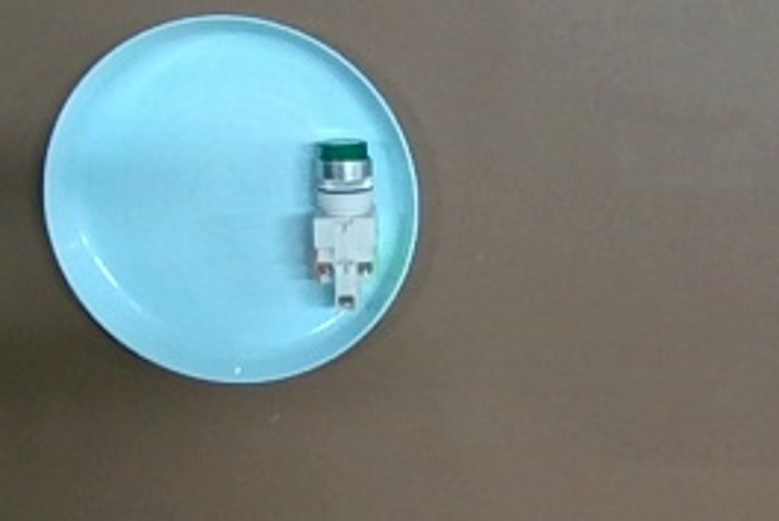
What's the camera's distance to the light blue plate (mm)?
The light blue plate sits about 571 mm away.

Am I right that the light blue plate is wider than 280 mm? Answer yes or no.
no

